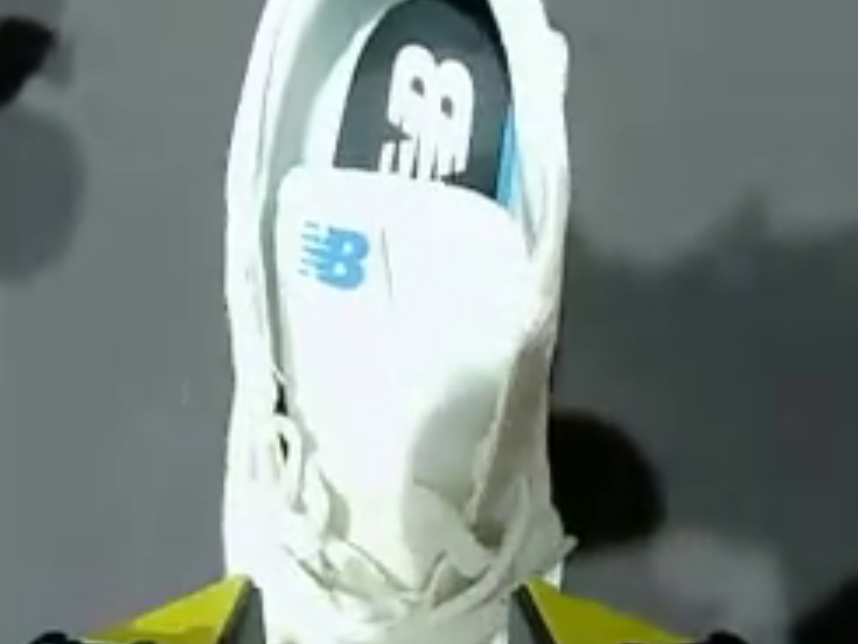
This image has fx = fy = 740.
<question>Quick one: depth of the tongue? A rough figure will do. Tell me briefly.</question>
<answer>The camera depth at the tongue is 18 cm.</answer>
<question>How wide is the tongue, so I know how far to open the claw? A rough figure will do. Answer in a sentence.</question>
<answer>To fit around the tongue, the fingers should spread 5 cm.</answer>
<question>Report the longest visible dimension of the tongue. A rough figure will do. Tell me briefly.</question>
<answer>End to end, the tongue spans about 10 cm.</answer>
